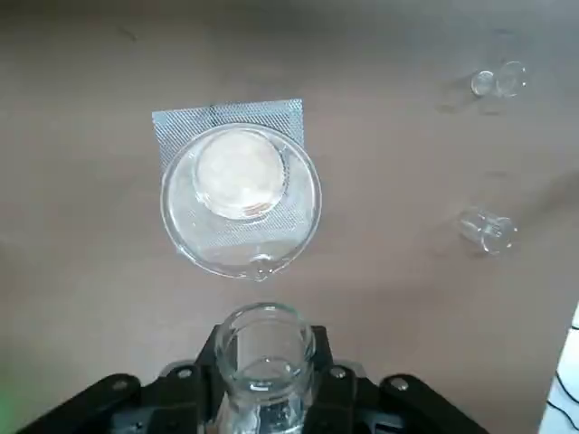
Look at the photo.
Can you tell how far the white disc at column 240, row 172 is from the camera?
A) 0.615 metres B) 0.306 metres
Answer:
B) 0.306 metres
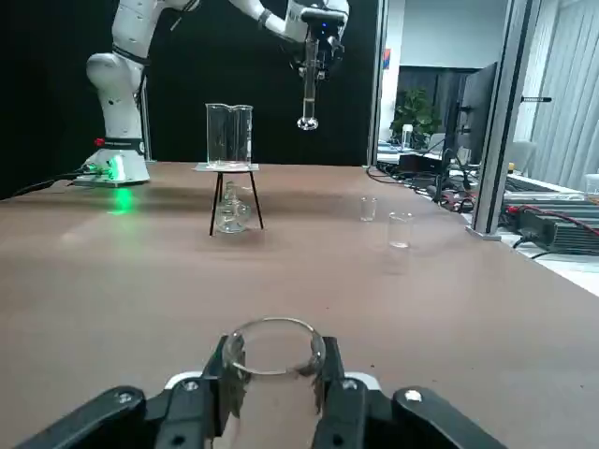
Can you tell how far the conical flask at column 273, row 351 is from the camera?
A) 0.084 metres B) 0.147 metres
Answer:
B) 0.147 metres
